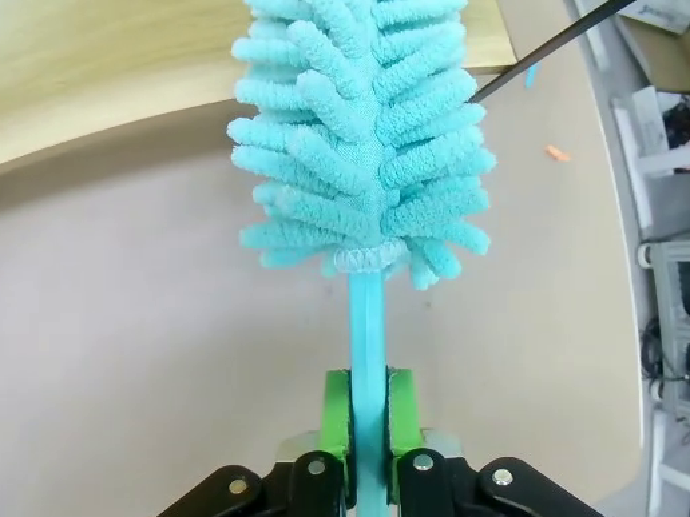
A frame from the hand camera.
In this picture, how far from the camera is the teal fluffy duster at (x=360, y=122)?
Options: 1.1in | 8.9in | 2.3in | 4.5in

4.5in

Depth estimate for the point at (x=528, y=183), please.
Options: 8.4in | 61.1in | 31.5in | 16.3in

16.3in

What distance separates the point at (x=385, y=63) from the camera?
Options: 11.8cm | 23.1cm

11.8cm

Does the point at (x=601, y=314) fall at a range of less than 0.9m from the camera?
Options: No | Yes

Yes

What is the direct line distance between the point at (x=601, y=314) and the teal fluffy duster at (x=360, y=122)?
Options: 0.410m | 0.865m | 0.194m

0.410m

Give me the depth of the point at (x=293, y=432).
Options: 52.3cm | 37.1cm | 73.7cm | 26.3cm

37.1cm

